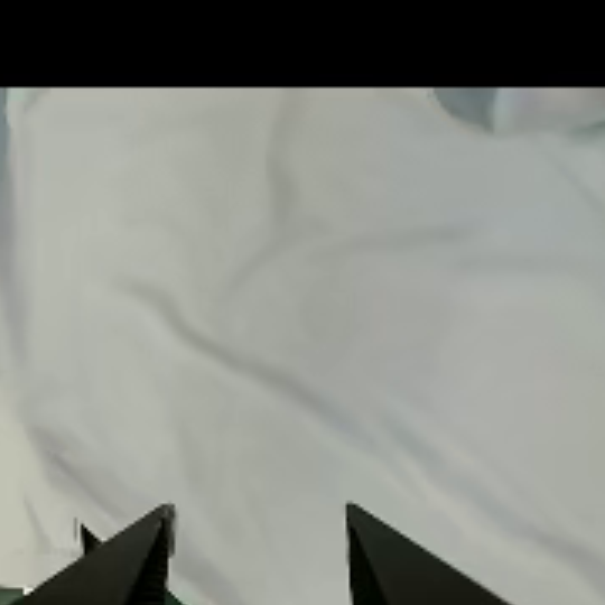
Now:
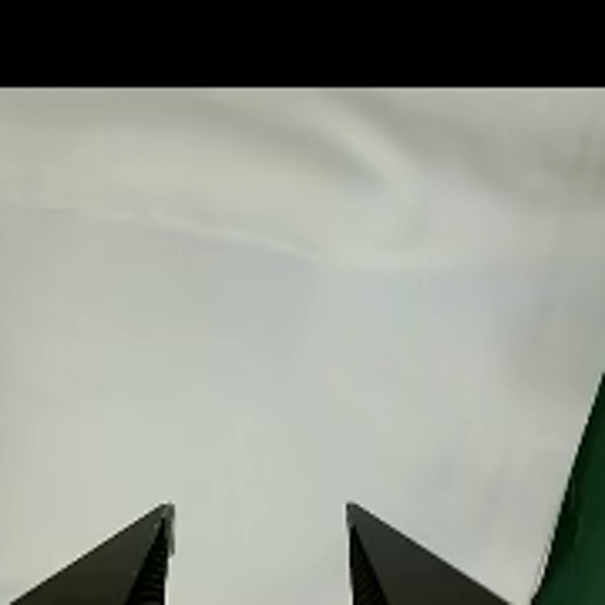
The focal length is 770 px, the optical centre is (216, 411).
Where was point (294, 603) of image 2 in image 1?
out of view
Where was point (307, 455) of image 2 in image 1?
out of view
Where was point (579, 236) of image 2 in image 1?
out of view
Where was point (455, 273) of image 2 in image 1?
out of view
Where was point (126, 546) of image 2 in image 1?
on the gripper
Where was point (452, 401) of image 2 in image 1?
out of view
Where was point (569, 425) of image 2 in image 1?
out of view
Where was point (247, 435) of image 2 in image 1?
out of view
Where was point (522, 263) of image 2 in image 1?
out of view
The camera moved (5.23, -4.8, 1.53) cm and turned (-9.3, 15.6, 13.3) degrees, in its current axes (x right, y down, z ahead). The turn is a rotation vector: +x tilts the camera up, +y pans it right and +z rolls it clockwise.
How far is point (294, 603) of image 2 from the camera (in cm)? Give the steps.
Same point in image 1: out of view, so can't triangulate
Depth by eye ≈ 33.9 cm
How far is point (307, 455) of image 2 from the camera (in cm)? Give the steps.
Same point in image 1: out of view, so can't triangulate
Depth by eye ≈ 30.6 cm
